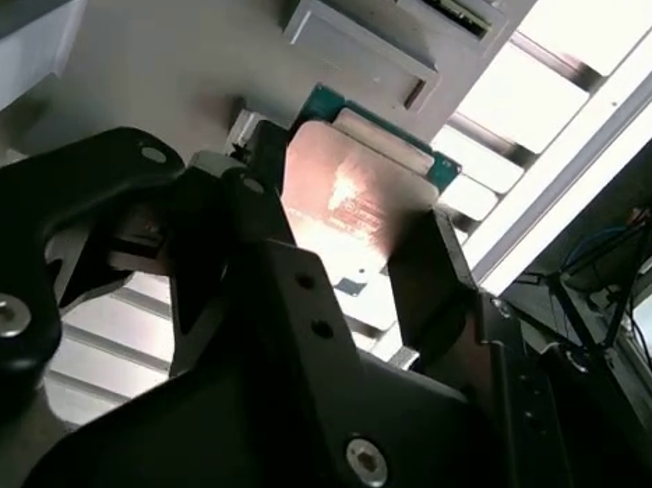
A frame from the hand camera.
Let me know the depth of the surface at [126, 25]. No need to be exact. 20 cm
What distance separates the surface at [461, 413] from the camera? No need to be exact. 9 cm
distance from the surface at [196, 173] to the surface at [126, 25]? No need to be exact. 12 cm
What's the depth of the surface at [578, 180] in this frame? No need to be exact. 25 cm
